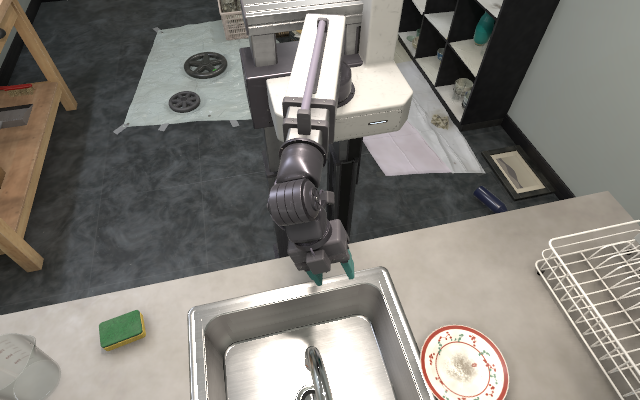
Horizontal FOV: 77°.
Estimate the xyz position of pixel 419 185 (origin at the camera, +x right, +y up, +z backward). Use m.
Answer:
(0.620, 0.090, -2.489)

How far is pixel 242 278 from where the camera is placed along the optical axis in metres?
1.078

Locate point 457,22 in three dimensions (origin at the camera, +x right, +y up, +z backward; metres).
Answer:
(0.900, 1.162, -2.613)

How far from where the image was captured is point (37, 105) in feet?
8.457

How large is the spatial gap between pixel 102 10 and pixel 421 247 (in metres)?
4.139

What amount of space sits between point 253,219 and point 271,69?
1394mm

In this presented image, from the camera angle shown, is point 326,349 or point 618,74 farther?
point 618,74

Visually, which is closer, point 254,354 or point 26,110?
point 254,354

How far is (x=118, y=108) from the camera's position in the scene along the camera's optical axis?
9.667 ft

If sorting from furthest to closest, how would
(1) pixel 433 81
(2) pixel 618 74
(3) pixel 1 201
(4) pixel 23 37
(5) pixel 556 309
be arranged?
(1) pixel 433 81 → (4) pixel 23 37 → (3) pixel 1 201 → (2) pixel 618 74 → (5) pixel 556 309

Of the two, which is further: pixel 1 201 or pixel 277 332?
pixel 1 201

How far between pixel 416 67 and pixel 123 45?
252.9cm

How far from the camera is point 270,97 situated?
0.981 metres

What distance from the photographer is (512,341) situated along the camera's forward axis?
3.197 ft

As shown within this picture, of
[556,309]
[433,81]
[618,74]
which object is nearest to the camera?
[556,309]

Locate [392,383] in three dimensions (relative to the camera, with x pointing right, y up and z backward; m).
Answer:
(0.194, -0.491, -1.068)

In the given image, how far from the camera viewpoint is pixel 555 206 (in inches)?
48.65

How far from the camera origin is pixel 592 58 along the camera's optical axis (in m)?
2.036

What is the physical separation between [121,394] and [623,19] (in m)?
2.430

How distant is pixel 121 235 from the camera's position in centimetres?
224.8

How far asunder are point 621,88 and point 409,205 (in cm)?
117.2

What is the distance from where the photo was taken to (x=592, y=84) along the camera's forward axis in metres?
2.064

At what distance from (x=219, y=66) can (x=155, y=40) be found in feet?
2.405
